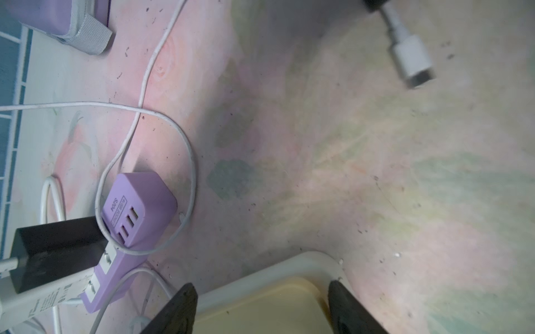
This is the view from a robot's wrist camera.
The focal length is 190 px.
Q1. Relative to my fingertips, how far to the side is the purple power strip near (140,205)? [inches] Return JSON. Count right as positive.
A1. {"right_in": -3.9}

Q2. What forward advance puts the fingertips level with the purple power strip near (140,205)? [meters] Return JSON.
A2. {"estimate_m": 0.066}

